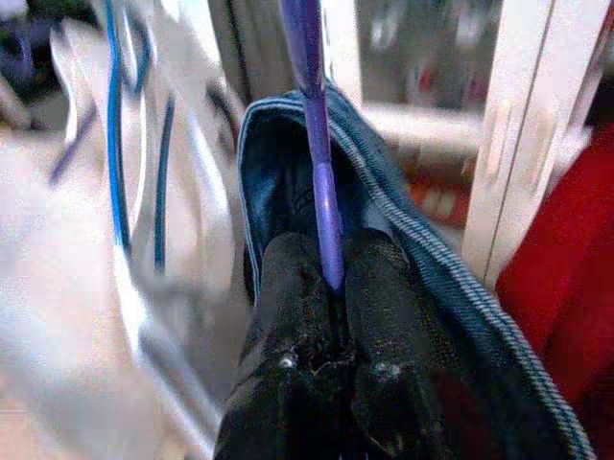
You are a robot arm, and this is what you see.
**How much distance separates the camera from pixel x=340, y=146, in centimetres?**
10.1 centimetres or so.

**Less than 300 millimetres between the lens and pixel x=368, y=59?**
no

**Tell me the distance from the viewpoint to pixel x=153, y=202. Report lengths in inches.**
It's 8.2 inches away.

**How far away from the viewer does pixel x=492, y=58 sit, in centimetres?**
The depth is 58.4 centimetres.

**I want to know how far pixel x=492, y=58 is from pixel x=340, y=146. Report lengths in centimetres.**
It comes to 60.1 centimetres.

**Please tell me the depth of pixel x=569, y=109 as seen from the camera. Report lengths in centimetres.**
57.3 centimetres or so.

